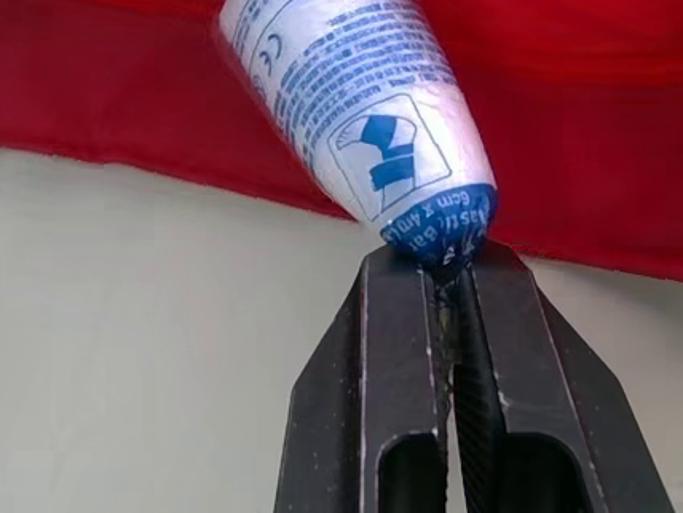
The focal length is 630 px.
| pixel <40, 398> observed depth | 141 millimeters |
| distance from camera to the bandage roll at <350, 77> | 89 millimeters |
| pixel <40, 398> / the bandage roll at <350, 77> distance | 102 millimeters |
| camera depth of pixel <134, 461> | 133 millimeters |
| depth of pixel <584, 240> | 110 millimeters |
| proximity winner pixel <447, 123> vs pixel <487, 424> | pixel <487, 424> |
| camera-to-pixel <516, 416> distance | 61 millimeters |
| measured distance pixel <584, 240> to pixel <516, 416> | 59 millimeters |
